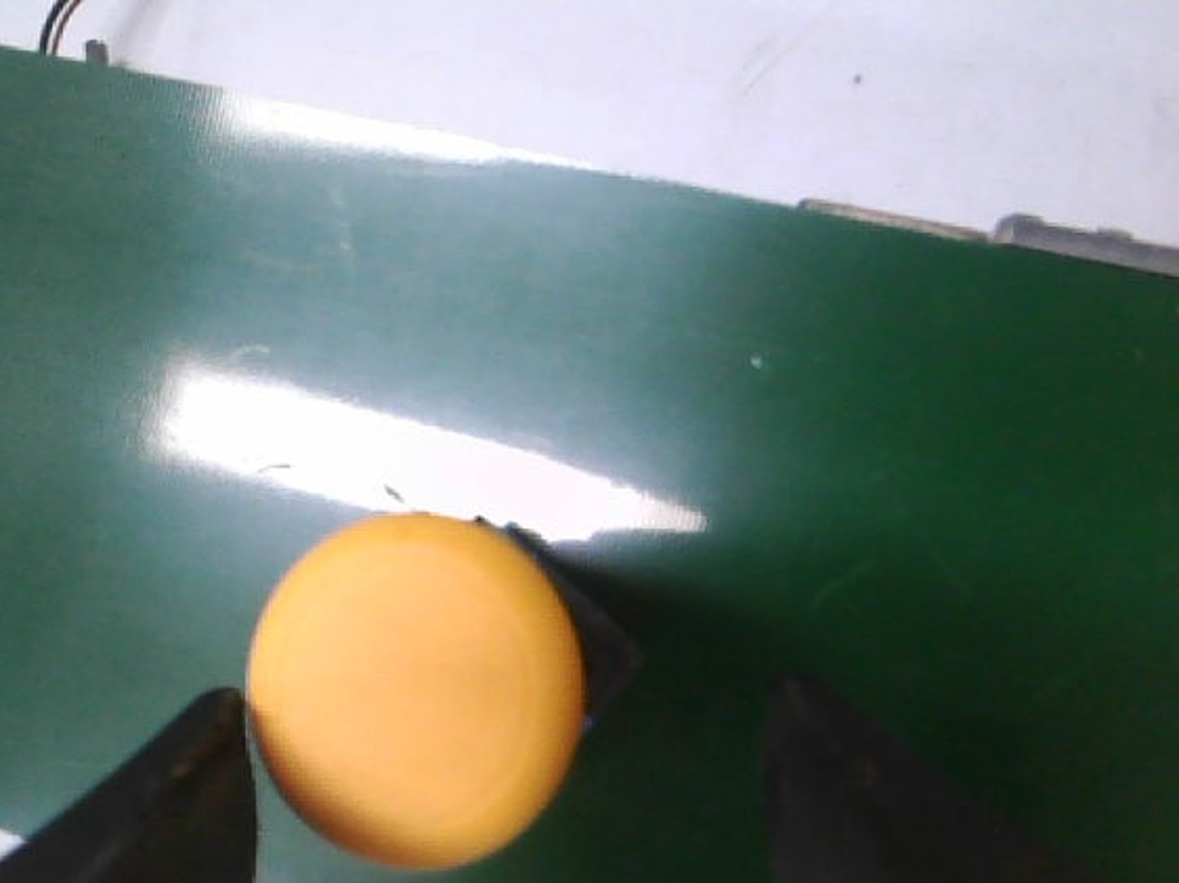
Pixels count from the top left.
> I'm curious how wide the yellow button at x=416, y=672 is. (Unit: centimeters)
3.6
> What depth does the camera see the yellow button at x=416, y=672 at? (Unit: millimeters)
107
